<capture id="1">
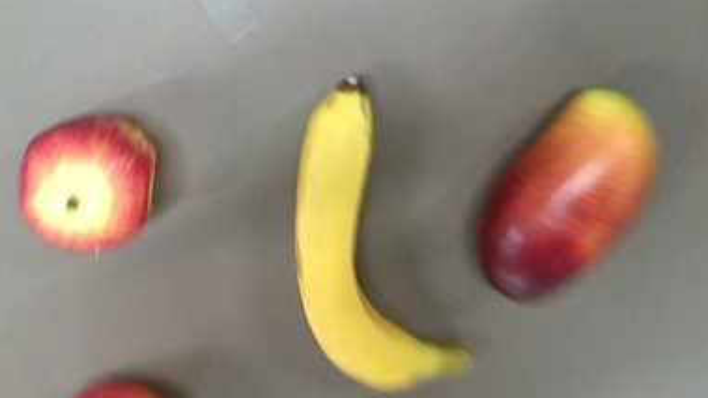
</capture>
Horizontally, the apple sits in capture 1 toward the left.
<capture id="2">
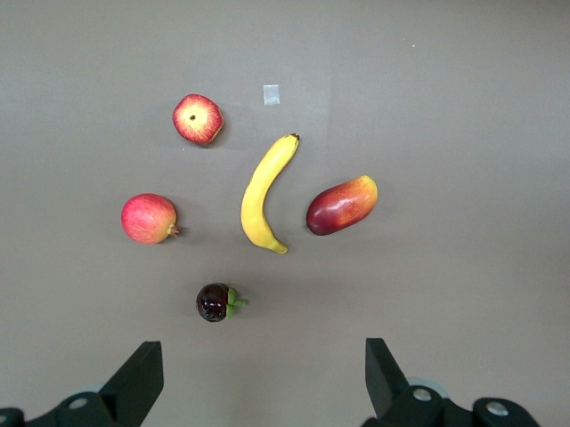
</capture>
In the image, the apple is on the left.
